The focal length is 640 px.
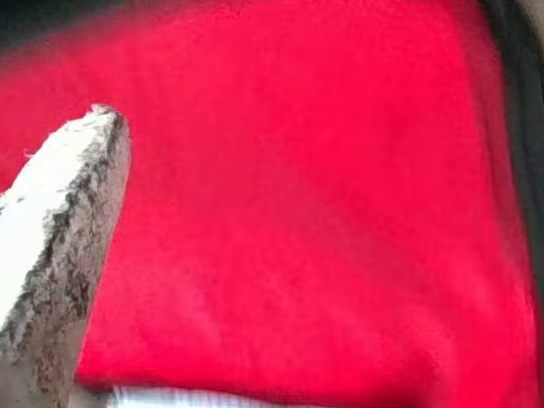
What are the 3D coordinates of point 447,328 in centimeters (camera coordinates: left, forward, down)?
(-5.4, 19.4, 3.8)

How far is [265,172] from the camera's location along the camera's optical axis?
0.218m

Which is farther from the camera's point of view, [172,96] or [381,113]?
[172,96]

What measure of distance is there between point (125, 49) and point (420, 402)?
0.515ft

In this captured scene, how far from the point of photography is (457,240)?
184 mm

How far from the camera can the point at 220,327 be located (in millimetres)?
260

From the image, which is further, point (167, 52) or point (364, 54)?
point (167, 52)

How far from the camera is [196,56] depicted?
0.699 feet

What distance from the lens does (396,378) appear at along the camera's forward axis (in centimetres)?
21.3

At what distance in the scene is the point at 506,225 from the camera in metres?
0.174

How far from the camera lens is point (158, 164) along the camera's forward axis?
245 mm

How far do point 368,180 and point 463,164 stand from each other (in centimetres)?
3.1

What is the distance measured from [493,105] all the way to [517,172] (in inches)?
0.76

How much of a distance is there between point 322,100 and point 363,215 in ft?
0.126

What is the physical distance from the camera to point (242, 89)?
8.20 inches

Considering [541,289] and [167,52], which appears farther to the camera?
[167,52]

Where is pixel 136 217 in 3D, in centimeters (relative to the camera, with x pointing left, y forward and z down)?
(5.5, 26.6, 0.6)

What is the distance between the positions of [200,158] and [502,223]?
10.8 centimetres

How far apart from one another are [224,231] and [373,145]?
0.243 ft

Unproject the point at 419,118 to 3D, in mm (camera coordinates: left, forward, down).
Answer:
(-42, 180, -24)

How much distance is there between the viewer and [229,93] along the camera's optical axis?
0.212 m
